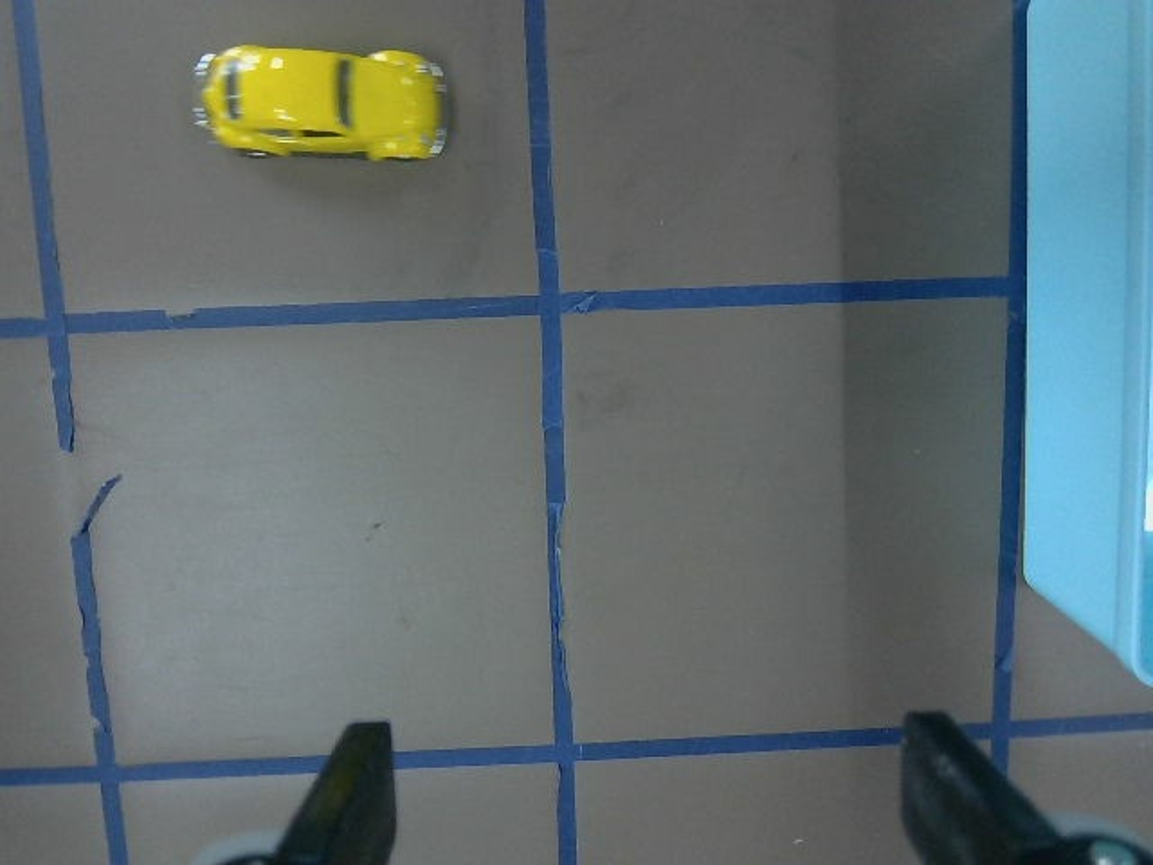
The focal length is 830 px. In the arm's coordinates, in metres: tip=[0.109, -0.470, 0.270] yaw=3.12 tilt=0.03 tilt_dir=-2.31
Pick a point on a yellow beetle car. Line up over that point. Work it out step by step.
Yellow beetle car: at (271, 100)
Where the gripper would land: (596, 504)
Gap right in the image ≈ -0.145 m
Gap up in the image ≈ 0.194 m
Image right, in the arm's axes = (cos(yaw), sin(yaw)) = (cos(3.12), sin(3.12)) = (-1.000, 0.022)
Image up, in the arm's axes = (-sin(yaw), cos(yaw)) = (-0.022, -1.000)
Move = gap right × image right + gap up × image up = -0.145 × (-1.000, 0.022) + 0.194 × (-0.022, -1.000) = (0.141, -0.197) m
New position = tip + move = (0.109, -0.470) + (0.141, -0.197) = (0.250, -0.667) m
Distance to move = √(0.141² + (-0.197)²) = 0.242 m
Lined up before moving (within 0.02 m)? 0.242 ≥ 0.02, so no
